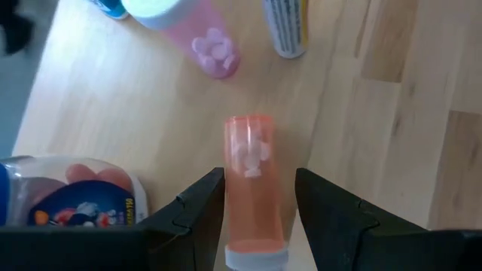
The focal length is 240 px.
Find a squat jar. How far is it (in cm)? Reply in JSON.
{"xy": [71, 191], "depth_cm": 8.6}
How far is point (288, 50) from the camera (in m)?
0.114
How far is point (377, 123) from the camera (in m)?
0.242
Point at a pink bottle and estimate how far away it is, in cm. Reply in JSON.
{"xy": [197, 34], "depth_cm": 9.4}
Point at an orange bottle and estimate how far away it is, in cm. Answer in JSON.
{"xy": [252, 187], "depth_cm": 10.3}
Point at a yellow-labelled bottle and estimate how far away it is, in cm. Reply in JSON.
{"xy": [286, 27], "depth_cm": 9.4}
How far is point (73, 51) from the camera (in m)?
0.166
